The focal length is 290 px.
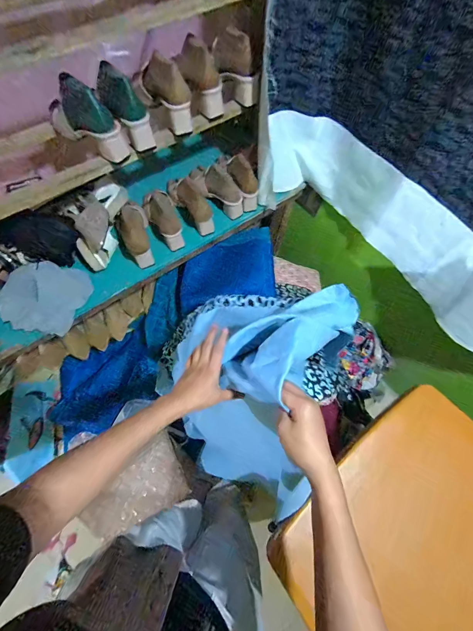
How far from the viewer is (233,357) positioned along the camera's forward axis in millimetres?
499

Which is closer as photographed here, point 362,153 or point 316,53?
point 316,53

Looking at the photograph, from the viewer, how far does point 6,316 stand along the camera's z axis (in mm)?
690

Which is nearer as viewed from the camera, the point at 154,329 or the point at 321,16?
the point at 321,16

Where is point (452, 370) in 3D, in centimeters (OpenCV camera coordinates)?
(75.8, 19.3, 100.4)

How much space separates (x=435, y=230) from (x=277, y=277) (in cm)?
46.3

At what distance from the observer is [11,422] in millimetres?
1161

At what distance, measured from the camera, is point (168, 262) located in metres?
0.826

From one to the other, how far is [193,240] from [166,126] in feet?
0.915

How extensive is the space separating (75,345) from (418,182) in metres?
1.244

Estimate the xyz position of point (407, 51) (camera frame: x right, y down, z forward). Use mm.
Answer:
(337, -519, 563)

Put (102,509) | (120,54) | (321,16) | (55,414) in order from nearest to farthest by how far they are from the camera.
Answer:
(321,16), (120,54), (102,509), (55,414)

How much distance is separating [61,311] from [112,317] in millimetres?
421

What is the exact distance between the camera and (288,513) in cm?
49.9

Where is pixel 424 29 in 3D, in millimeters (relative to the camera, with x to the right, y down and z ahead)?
(348, -527, 529)

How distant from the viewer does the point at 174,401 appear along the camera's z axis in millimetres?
437

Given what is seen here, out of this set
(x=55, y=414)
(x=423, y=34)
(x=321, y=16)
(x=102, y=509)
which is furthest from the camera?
(x=55, y=414)

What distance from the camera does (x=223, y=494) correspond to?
3.406 feet

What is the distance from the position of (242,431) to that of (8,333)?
797mm

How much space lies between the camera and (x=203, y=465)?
1084mm

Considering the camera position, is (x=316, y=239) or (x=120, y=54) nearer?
(x=120, y=54)

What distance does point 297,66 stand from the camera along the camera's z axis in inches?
26.42

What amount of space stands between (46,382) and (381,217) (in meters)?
1.367
